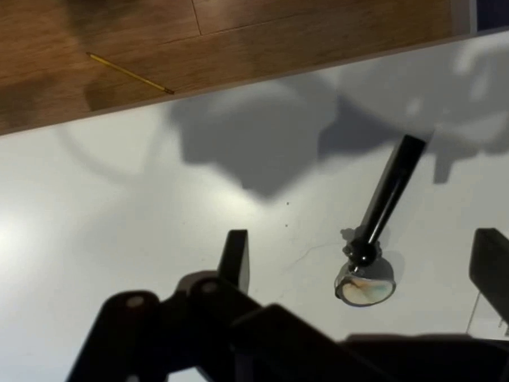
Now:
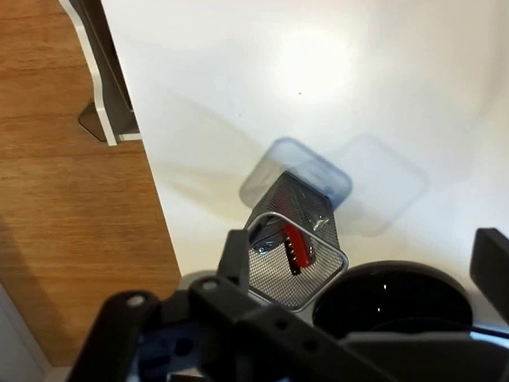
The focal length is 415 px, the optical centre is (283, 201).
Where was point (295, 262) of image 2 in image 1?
out of view
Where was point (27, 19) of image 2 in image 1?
out of view
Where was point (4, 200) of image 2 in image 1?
out of view
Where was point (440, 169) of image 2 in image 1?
out of view
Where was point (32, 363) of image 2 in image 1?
out of view
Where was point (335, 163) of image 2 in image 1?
out of view
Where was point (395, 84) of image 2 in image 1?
out of view
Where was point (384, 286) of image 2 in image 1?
out of view
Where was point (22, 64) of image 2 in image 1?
out of view
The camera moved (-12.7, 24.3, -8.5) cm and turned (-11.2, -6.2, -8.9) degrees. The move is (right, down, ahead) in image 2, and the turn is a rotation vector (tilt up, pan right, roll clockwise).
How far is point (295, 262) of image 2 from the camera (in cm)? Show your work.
In image 1: out of view, so can't triangulate
Depth by eye ≈ 44.9 cm
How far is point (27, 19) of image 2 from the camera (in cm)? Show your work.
In image 1: out of view, so can't triangulate
Depth by eye ≈ 115.9 cm
